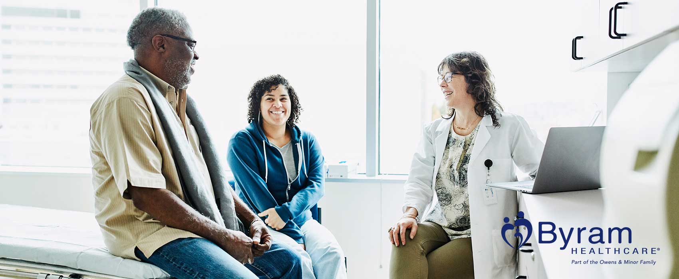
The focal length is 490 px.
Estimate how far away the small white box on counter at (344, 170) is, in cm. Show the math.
Edges: (325, 170), (357, 169)
Physical span ≈ 19.1 cm
Span in the image = √((357 − 325)² + (170 − 169)²) = 32 px
Depth = focal length × physical span ÷ span in the image = 490 × 19.1 ÷ 32 = 292.5 cm
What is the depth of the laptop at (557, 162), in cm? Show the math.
Edges: (488, 184), (600, 179)
Physical span ≈ 36.3 cm
Span in the image = √((600 − 488)² + (184 − 179)²) = 112 px
Depth = focal length × physical span ÷ span in the image = 490 × 36.3 ÷ 112 = 158.8 cm
